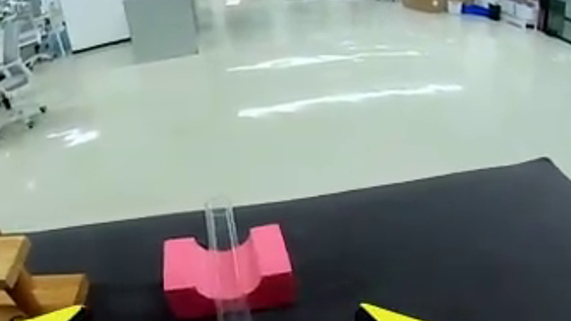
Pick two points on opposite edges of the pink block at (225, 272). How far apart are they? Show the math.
Actual span ≈ 7.8 cm
Opposite edges: (164, 282), (291, 263)
Apparent span = √((291 − 164)² + (282 − 263)²) = 128 px
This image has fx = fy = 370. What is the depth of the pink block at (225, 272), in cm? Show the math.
Distance from the camera = focal length × actual span ÷ apparent span = 370 × 7.8 ÷ 128 = 22.5 cm
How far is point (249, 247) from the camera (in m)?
0.24
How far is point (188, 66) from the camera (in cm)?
343.0
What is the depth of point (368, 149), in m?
1.91
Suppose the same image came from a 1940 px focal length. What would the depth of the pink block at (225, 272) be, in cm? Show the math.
Distance from the camera = focal length × actual span ÷ apparent span = 1940 × 7.8 ÷ 128 = 118.2 cm
